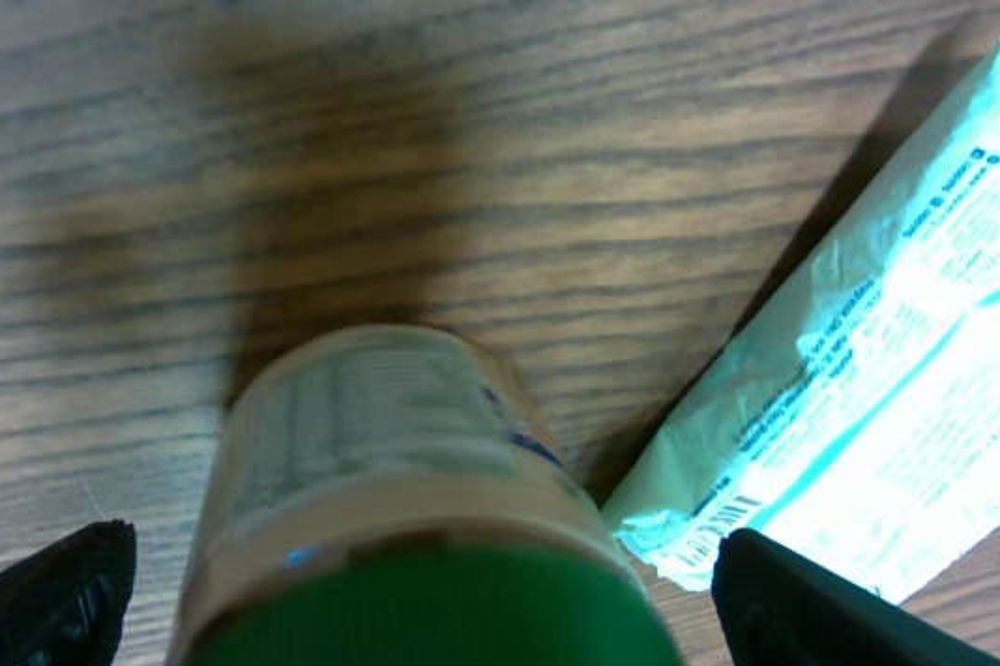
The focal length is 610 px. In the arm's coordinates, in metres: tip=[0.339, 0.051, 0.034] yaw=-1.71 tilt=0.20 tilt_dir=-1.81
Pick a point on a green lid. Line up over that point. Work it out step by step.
Green lid: pixel (416, 627)
Spot straight below the gripper: (392, 419)
Offset right in the picture ~ -0.006 m (measured in the arm's xy plane; from this camera angle, the point appears right of the landing spot)
Offset up in the picture ~ 0.021 m (measured in the arm's xy plane; from this camera angle, the point appears below the landing spot)
Picture right, in the arm's axes = (cos(yaw), sin(yaw)) = (cos(-1.71), sin(-1.71)) = (-0.139, -0.990)
Picture up, in the arm's axes = (-sin(yaw), cos(yaw)) = (0.990, -0.139)
Move = offset right * picture right + offset up * picture up = -0.006 * (-0.139, -0.990) + 0.021 * (0.990, -0.139) = (0.022, 0.003) m
Goal = tip + move = (0.339, 0.051) + (0.022, 0.003) = (0.361, 0.054) m
Length of the move = sqrt(0.022**2 + 0.003**2) = 0.022 m
Lined up already (within 0.02 m)? 0.022 >= 0.02, so no
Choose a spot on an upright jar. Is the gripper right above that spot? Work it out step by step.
Upright jar: pixel (377, 466)
Spot straight below the gripper: (392, 419)
Offset right in the picture ~ -0.007 m
Offset up in the picture ~ 0.022 m (measured in the arm's xy plane; from this camera angle, the point appears below the landing spot)
Picture right, in the arm's axes = (cos(yaw), sin(yaw)) = (cos(-1.71), sin(-1.71)) = (-0.139, -0.990)
Picture up, in the arm's axes = (-sin(yaw), cos(yaw)) = (0.990, -0.139)
Move = offset right * picture right + offset up * picture up = -0.007 * (-0.139, -0.990) + 0.022 * (0.990, -0.139) = (0.023, 0.004) m
Goal = tip + move = (0.339, 0.051) + (0.023, 0.004) = (0.362, 0.055) m
Length of the move = sqrt(0.023**2 + 0.004**2) = 0.023 m
Lined up (within 0.02 m)? 0.023 >= 0.02, so no
